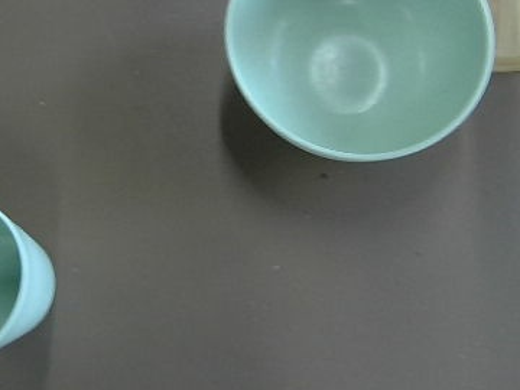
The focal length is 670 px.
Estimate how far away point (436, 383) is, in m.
0.349
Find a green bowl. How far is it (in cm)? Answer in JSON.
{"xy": [361, 41], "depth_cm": 38.6}
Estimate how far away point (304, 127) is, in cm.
37.1
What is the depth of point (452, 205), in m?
0.372
